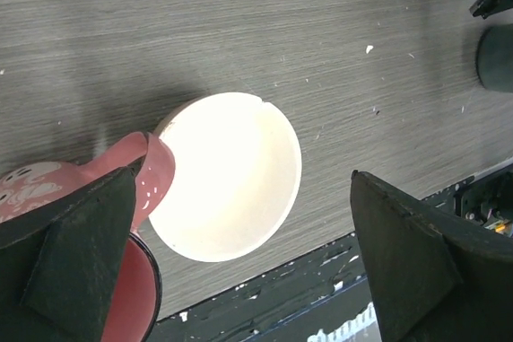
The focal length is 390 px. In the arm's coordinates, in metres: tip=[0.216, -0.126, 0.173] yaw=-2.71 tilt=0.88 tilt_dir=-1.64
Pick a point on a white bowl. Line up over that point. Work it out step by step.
White bowl: at (228, 135)
Spot straight below the gripper: (161, 140)
Gap right in the picture ≈ 0.063 m
Gap up in the picture ≈ -0.006 m
Picture right, in the arm's axes = (cos(yaw), sin(yaw)) = (cos(-2.71), sin(-2.71)) = (-0.908, -0.418)
Picture up, in the arm's axes = (-sin(yaw), cos(yaw)) = (0.418, -0.908)
Move = gap right · picture right + gap up · picture up = 0.063 · (-0.908, -0.418) + (-0.006) · (0.418, -0.908) = (-0.060, -0.021) m
New position = tip + move = (0.216, -0.126) + (-0.060, -0.021) = (0.156, -0.147) m
Distance to move = √((-0.060)² + (-0.021)²) = 0.064 m
Lined up to begin with (within 0.02 m)? 0.064 ≥ 0.02, so no
